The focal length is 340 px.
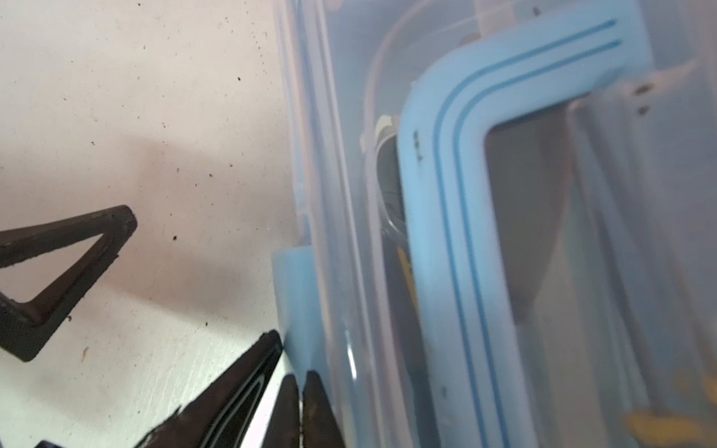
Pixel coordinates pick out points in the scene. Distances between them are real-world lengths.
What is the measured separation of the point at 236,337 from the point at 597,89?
191 millimetres

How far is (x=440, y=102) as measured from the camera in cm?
8.0

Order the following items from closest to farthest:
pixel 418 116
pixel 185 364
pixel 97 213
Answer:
pixel 418 116 < pixel 97 213 < pixel 185 364

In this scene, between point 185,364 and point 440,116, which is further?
point 185,364

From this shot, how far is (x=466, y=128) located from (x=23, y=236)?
165 mm

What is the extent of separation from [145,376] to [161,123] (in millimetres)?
149

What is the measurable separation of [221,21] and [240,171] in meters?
0.096

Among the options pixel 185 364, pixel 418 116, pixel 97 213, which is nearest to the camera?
pixel 418 116

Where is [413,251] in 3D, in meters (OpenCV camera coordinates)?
(0.011, 0.006, 0.081)

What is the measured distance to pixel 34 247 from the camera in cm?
12.0

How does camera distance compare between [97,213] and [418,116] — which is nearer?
[418,116]

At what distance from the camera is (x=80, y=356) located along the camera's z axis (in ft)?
0.636

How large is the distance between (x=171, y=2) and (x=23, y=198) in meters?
0.163

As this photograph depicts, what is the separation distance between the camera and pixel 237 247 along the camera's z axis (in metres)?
0.198

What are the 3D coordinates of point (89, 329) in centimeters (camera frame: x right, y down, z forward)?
(-17.1, 6.4, 19.4)

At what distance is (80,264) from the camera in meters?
0.145

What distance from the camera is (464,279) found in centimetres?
7.9

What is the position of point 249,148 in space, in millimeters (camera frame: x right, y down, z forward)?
(-69, -44, 201)

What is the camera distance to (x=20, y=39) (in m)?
0.200

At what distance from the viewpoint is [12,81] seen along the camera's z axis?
0.651ft

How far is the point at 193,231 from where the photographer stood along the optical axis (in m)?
0.198

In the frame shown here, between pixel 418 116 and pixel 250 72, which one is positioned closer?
pixel 418 116

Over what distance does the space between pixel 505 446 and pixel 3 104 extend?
33.0 centimetres
